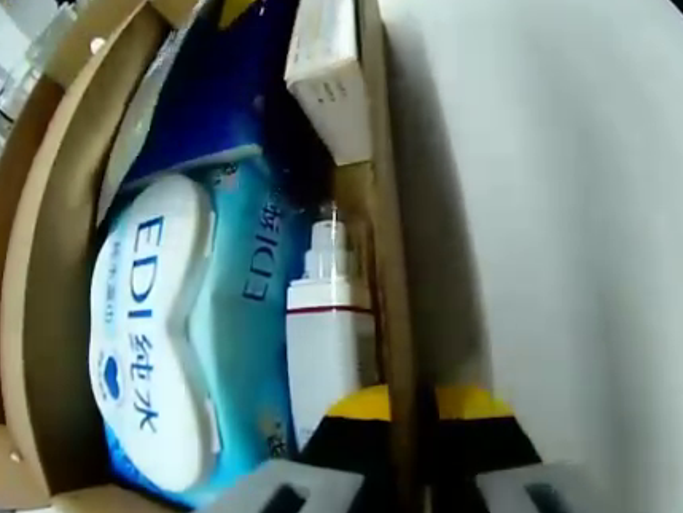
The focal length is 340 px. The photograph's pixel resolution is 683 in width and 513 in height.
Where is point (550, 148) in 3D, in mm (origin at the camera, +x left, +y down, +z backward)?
(-110, -58, -148)

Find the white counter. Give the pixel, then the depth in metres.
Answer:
[596,199], 0.134 metres

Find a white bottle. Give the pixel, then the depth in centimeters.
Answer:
(327, 328), 11.5 centimeters

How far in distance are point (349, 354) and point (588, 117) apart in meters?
0.186

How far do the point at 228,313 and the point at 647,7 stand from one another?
1.384ft

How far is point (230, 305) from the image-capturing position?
0.349 ft

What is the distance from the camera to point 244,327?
0.109 meters

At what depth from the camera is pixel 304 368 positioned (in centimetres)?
11.5

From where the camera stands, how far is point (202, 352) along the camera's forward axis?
3.83 inches

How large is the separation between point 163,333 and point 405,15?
25.2cm

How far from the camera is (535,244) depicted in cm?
13.8

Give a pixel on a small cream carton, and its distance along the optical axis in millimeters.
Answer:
(328, 50), 108 millimeters

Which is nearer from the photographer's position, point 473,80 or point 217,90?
point 217,90

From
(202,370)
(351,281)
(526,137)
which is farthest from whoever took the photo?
(526,137)

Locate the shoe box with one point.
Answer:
(392, 249)

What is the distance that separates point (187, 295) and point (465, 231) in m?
0.120

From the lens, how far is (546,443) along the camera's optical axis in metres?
0.111

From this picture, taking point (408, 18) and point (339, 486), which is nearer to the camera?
point (339, 486)

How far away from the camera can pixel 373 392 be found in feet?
0.325

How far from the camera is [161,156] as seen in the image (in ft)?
0.436

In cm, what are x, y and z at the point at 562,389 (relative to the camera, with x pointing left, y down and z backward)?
(-9.4, 6.1, -11.6)
